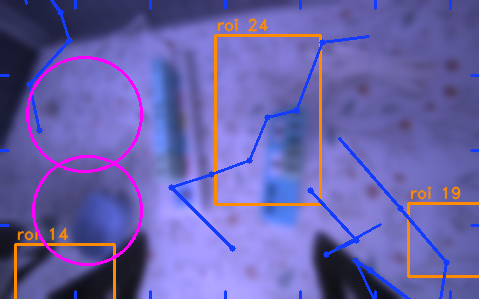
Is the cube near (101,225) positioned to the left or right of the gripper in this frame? Left
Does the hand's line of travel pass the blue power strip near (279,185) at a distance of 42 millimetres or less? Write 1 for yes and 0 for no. 0
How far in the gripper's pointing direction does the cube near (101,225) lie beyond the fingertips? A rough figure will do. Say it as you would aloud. One hundred fifty-six millimetres
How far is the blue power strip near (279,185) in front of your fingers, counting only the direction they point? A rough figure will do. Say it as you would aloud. One hundred thirty-two millimetres
